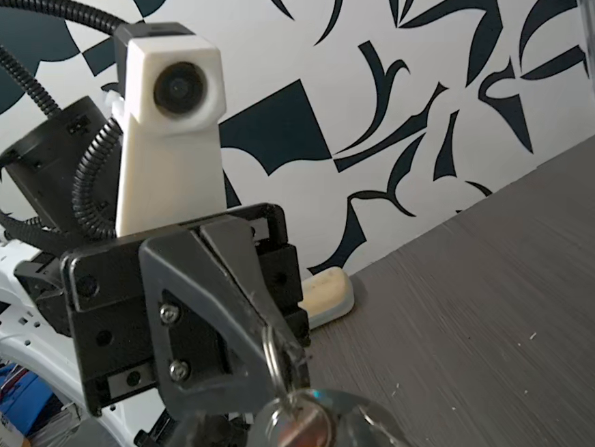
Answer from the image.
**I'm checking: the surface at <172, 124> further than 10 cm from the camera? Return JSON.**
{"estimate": true}

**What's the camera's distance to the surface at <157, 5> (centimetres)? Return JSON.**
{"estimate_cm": 59.1}

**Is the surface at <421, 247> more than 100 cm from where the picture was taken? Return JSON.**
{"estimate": false}

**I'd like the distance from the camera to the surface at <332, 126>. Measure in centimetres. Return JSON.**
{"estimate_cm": 72.3}

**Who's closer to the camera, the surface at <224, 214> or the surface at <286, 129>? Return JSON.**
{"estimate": "surface at <224, 214>"}

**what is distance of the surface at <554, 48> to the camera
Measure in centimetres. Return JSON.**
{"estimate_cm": 75.5}

